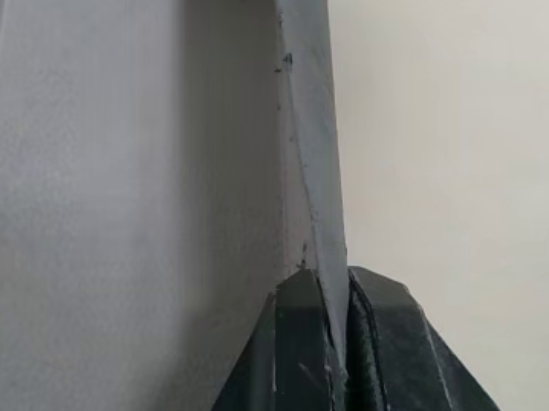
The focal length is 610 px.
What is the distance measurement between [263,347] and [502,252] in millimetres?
67

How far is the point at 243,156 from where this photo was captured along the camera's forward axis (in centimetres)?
12.0

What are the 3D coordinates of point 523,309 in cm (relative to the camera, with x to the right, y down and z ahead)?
(4.8, 2.0, 11.4)

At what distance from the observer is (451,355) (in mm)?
70

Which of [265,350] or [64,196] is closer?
[265,350]

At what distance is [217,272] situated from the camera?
10.6 cm

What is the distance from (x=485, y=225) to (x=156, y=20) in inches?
3.18

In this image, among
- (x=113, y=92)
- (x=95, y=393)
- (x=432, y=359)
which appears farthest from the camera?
(x=113, y=92)

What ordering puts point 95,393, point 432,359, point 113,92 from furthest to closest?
1. point 113,92
2. point 95,393
3. point 432,359

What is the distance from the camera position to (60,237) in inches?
4.25

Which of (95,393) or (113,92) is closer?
(95,393)

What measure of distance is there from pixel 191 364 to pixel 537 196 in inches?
3.05

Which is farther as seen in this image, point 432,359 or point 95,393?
point 95,393

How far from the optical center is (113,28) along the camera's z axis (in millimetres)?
130

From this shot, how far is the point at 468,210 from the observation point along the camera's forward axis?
122mm

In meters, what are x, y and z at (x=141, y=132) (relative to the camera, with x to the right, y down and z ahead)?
(-0.026, -0.014, 0.120)

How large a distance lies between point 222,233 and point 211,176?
0.013m

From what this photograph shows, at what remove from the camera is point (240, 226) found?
11.0 cm

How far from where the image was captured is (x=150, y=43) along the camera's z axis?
129 mm

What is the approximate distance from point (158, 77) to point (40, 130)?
26 mm

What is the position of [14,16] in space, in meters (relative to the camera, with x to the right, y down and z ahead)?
(-0.055, -0.040, 0.130)

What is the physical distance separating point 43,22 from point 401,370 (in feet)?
0.348

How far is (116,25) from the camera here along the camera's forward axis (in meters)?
0.130
